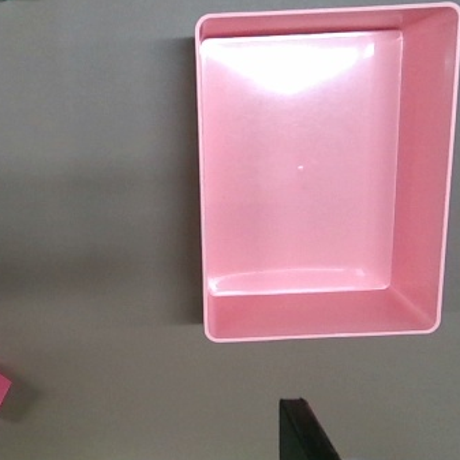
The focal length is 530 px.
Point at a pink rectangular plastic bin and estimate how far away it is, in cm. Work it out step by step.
Position in the image: (326, 107)
Opposite edges: (201, 176), (450, 168)
Apparent size = √((450 - 201)² + (176 - 168)²) = 249 px
Actual size ≈ 25.2 cm
Distance = focal length × actual size / apparent size = 530 × 25.2 / 249 = 53.6 cm
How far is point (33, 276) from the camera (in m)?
0.64
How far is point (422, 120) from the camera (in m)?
0.54
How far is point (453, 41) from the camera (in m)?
0.48
